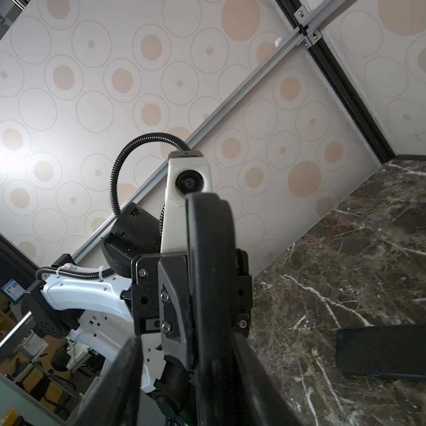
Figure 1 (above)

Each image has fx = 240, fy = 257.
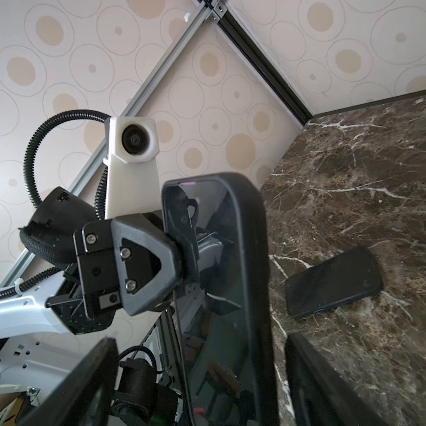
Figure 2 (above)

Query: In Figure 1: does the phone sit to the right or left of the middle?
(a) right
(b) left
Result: (a)
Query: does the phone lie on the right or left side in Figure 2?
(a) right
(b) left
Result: (a)
